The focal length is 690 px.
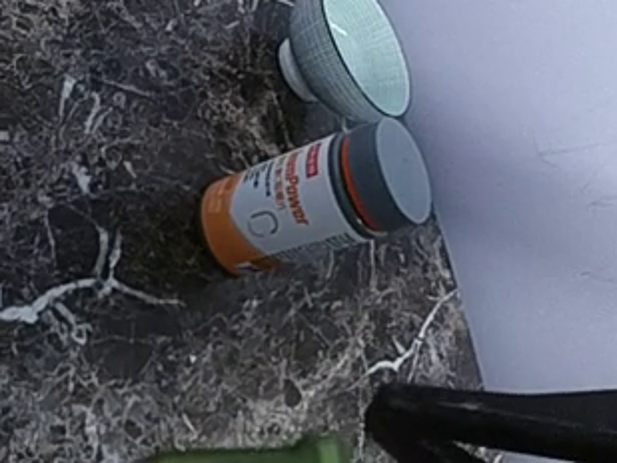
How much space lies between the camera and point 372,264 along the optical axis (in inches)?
19.50

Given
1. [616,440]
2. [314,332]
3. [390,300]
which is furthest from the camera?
[390,300]

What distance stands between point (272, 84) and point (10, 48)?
0.661 ft

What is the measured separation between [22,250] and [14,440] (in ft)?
0.25

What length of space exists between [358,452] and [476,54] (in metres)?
0.42

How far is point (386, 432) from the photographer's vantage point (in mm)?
162

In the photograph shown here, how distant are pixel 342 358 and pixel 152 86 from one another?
20.4 cm

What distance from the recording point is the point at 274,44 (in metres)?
0.46

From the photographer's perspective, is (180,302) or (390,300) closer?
(180,302)

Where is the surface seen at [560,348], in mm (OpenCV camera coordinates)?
(257, 114, 658)

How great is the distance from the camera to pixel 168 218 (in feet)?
1.09

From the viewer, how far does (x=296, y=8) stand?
1.403 ft

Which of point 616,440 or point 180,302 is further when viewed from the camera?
point 180,302

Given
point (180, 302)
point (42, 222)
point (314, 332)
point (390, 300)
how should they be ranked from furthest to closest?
point (390, 300)
point (314, 332)
point (180, 302)
point (42, 222)

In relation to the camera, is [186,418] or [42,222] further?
[186,418]

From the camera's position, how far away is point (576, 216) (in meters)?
0.63

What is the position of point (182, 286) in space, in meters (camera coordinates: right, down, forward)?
(-0.061, 0.026, 0.327)

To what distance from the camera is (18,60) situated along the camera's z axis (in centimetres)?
27.7

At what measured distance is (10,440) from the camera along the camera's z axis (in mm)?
228

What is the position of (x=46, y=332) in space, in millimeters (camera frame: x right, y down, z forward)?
(-103, 40, 255)

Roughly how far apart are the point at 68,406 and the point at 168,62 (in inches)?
7.70

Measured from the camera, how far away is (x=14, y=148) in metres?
0.26

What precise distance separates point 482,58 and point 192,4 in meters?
0.35
